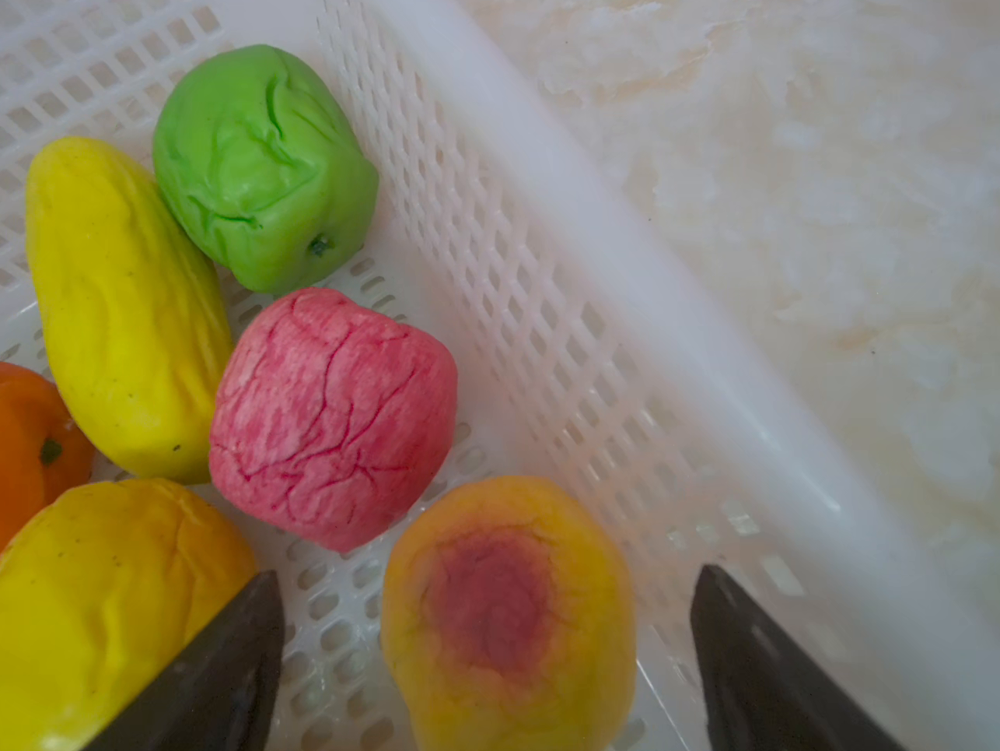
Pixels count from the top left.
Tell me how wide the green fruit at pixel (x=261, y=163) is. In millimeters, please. 63 mm.
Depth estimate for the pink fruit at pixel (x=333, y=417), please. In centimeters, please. 12.9 cm.
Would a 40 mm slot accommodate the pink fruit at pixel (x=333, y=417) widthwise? No.
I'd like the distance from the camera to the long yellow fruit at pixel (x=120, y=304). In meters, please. 0.156 m.
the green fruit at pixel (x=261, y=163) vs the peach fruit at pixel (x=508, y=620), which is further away The green fruit.
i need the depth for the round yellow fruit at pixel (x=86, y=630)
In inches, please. 4.5 in.
